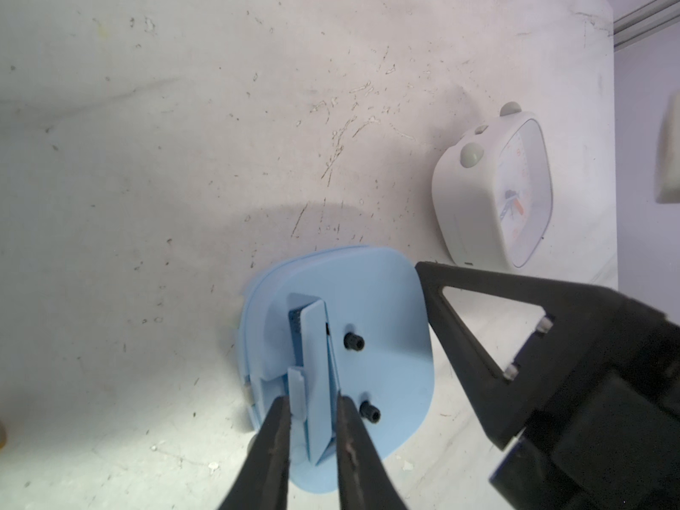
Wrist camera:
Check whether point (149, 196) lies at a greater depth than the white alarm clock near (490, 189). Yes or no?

no

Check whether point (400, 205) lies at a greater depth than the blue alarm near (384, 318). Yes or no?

yes

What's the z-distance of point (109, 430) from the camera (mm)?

105 mm.

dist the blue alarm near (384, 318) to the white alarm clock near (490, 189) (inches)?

3.9 in

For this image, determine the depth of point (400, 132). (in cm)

Looks like 20.0 cm.

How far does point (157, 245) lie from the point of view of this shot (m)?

It's roughly 0.116 m from the lens.

